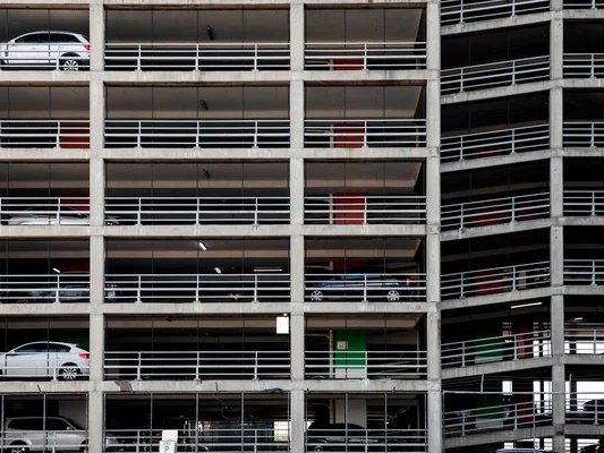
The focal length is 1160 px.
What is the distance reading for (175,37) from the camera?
49769 mm

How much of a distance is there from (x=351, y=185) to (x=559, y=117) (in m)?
8.99

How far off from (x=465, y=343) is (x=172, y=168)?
47.2ft

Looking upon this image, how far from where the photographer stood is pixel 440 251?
1887 inches

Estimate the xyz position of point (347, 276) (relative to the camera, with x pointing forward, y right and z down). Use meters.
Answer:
(46.33, 1.81, 2.02)

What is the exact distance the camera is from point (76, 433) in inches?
1763

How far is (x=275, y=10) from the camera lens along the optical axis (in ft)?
156

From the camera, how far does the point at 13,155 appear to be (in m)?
46.4

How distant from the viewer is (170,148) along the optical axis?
153 ft

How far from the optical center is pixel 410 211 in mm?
45944

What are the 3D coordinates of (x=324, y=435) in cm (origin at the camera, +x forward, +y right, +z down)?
(4576, 89, 826)

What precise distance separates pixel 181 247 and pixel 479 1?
17.3m

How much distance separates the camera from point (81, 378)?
4543cm

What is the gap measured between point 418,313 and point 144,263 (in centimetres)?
1164

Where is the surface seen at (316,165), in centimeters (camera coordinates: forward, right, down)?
(4754, 60, -249)

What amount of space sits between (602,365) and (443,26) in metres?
15.6

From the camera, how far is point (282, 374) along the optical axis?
4718 cm

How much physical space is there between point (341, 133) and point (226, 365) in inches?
428
